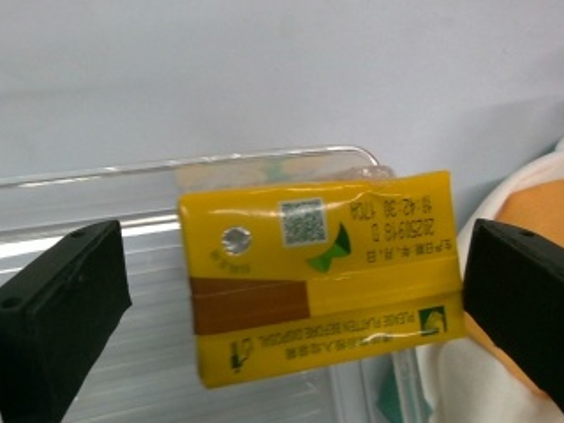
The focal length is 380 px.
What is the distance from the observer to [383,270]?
4.09 inches

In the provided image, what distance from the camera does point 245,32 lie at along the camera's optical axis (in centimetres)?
20.7

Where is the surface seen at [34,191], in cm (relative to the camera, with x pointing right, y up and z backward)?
(-11.5, 0.9, -17.0)

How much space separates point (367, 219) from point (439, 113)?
162 millimetres

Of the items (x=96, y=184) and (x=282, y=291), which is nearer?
(x=282, y=291)

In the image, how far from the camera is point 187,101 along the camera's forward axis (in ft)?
0.636

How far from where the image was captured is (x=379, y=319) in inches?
4.07

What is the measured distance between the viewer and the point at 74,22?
0.600ft

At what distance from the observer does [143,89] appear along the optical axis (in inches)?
7.42

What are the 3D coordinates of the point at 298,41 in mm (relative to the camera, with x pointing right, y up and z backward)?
(9, 95, -215)

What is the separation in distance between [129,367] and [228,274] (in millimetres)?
113

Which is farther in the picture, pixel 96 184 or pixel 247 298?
pixel 96 184

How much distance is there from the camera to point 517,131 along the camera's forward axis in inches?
9.79

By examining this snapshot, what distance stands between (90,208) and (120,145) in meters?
0.034

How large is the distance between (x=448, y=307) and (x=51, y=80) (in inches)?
7.59

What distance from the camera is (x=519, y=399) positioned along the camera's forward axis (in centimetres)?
17.1

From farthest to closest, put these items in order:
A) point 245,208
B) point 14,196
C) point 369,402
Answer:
point 369,402, point 14,196, point 245,208
